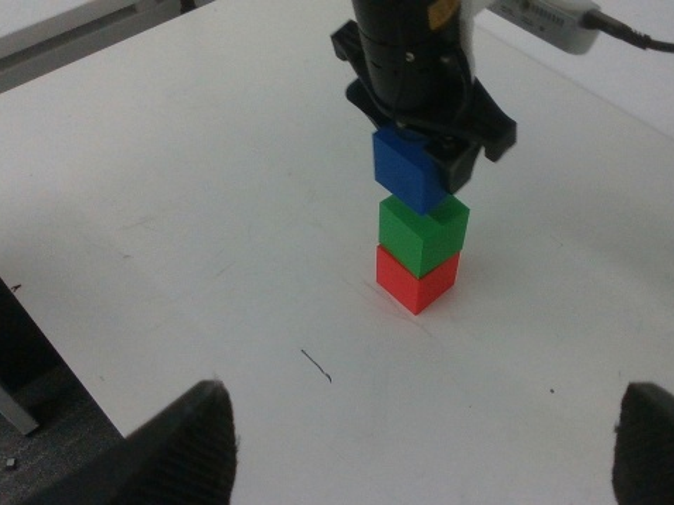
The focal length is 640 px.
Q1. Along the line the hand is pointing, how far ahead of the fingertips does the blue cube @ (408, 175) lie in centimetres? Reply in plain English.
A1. Looks like 30.6 centimeters.

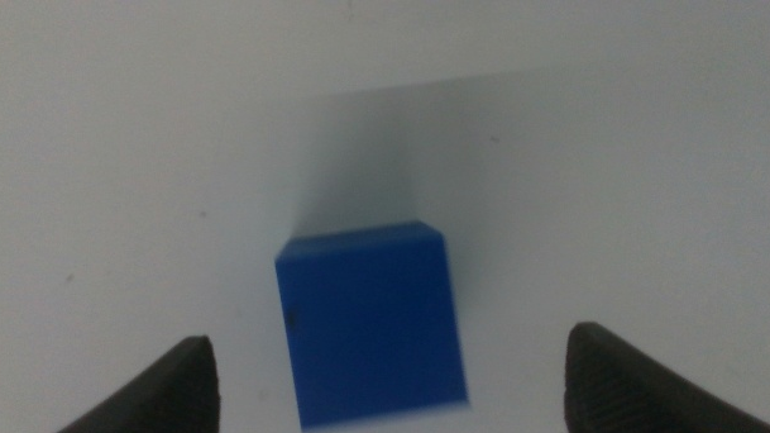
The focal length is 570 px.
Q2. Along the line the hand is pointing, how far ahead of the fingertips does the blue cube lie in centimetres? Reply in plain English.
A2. Looks like 5.4 centimeters.

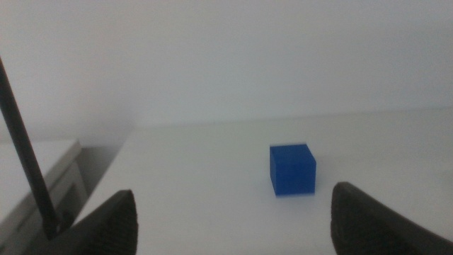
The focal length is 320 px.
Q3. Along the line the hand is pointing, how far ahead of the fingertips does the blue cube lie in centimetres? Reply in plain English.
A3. Looks like 26.2 centimeters.

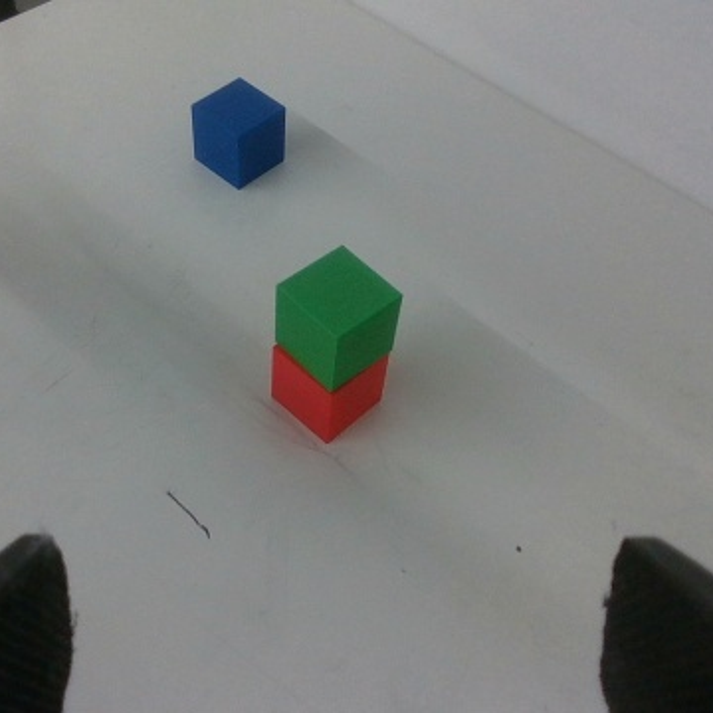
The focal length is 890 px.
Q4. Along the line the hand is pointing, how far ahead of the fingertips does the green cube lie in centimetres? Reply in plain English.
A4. Looks like 36.1 centimeters.

